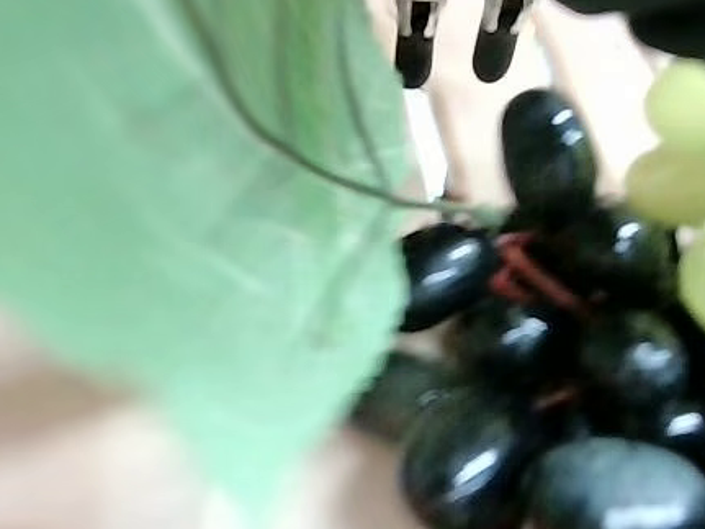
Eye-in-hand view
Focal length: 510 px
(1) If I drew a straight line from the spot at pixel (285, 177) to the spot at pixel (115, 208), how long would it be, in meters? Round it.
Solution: They're about 0.04m apart.
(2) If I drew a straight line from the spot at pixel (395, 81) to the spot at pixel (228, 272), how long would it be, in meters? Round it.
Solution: They're about 0.07m apart.
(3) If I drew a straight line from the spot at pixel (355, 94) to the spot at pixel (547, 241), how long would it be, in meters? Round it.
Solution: They're about 0.07m apart.
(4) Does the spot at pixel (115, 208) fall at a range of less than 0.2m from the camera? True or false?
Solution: True.
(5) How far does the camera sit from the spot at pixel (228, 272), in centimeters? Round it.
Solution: I'd say 13cm.
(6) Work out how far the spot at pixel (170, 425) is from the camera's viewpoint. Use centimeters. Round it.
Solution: The camera is 14cm from the spot at pixel (170, 425).
